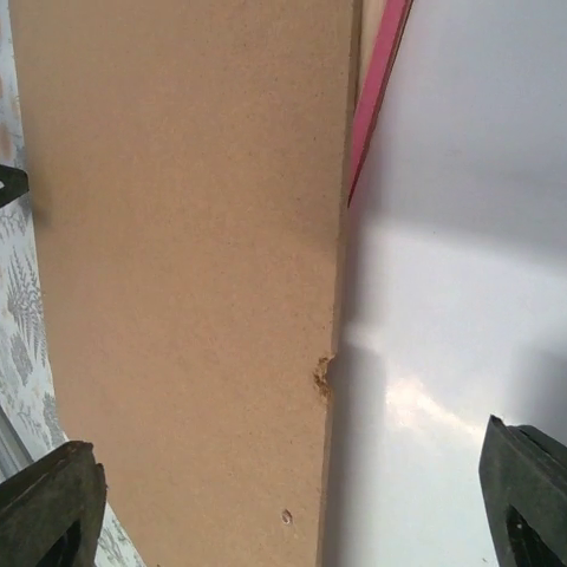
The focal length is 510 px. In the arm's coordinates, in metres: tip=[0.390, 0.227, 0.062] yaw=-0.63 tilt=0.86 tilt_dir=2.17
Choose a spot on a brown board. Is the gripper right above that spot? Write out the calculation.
Brown board: at (188, 95)
Where the gripper would land: (444, 394)
Offset right in the picture ≈ -0.094 m
Offset up in the picture ≈ 0.085 m
Picture right, in the arm's axes = (cos(yaw), sin(yaw)) = (cos(-0.63), sin(-0.63)) = (0.808, -0.589)
Picture up, in the arm's axes = (-sin(yaw), cos(yaw)) = (0.589, 0.808)
Move = offset right · picture right + offset up · picture up = -0.094 · (0.808, -0.589) + 0.085 · (0.589, 0.808) = (-0.026, 0.124) m
Target = tip + move = (0.390, 0.227) + (-0.026, 0.124) = (0.364, 0.351) m
Distance to move = √((-0.026)² + 0.124²) = 0.127 m
Lined up (within 0.02 m)? 0.127 ≥ 0.02, so no
